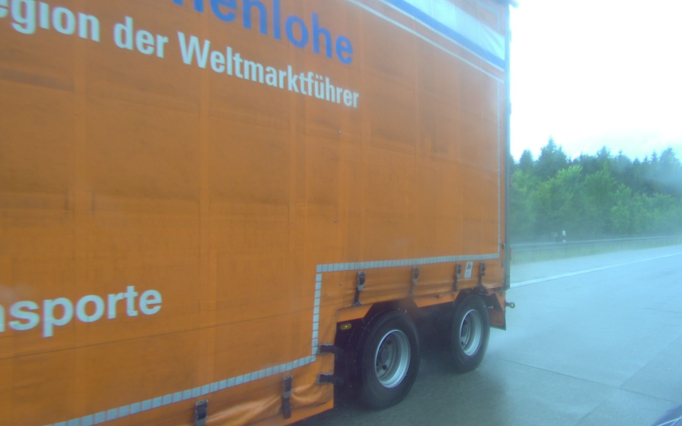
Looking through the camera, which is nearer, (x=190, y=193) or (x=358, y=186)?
(x=190, y=193)

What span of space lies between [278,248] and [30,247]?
4.30 ft

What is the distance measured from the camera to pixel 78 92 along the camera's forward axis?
1907mm

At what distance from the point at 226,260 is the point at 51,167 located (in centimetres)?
97

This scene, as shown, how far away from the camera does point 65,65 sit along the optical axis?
6.15ft

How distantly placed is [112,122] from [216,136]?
1.79ft

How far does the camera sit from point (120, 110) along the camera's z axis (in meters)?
2.05

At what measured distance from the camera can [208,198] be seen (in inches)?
93.4

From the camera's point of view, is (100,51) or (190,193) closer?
(100,51)

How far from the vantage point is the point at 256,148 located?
100 inches

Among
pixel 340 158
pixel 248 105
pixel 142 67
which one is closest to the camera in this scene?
pixel 142 67

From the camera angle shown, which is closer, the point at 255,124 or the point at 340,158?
the point at 255,124

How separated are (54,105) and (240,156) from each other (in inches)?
37.4

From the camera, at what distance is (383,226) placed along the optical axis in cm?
329

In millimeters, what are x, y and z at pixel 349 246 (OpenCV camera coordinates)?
(56, 233, 3045)

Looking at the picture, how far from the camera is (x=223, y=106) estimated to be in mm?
2393

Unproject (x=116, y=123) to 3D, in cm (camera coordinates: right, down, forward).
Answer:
(-111, -43, 204)

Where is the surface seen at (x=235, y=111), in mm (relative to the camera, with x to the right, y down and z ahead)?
(-619, -573, 2459)

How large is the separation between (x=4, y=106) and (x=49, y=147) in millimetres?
222

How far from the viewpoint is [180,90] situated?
2228 mm

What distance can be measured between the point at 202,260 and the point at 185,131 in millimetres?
684

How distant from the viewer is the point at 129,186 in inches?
81.6

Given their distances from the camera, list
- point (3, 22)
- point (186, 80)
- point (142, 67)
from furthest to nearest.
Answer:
point (186, 80) → point (142, 67) → point (3, 22)
